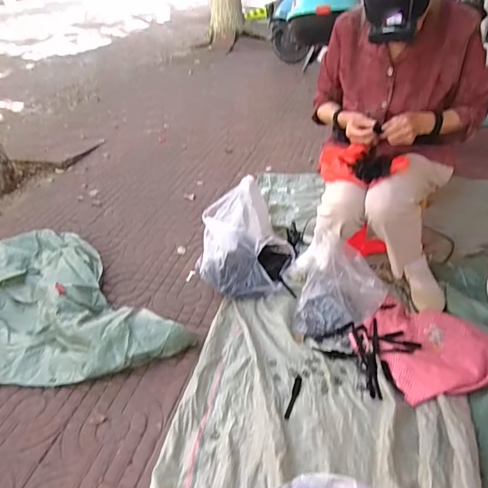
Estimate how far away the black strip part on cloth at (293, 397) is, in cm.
107.1
